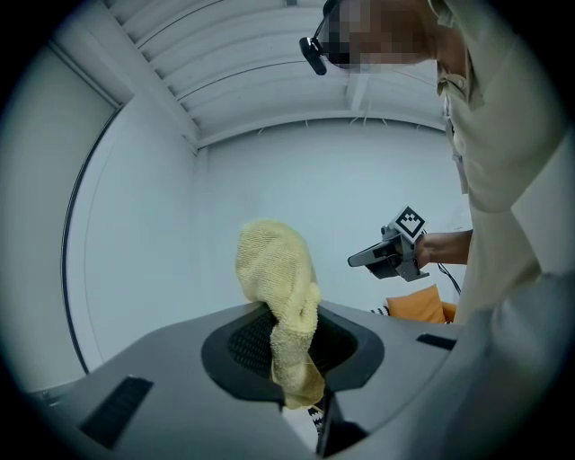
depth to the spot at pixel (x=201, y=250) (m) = 1.2
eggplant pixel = Can't see any eggplant.
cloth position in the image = (x=280, y=296)
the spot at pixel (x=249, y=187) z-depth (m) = 1.3
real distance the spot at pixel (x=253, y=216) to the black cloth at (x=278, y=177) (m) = No black cloth visible.
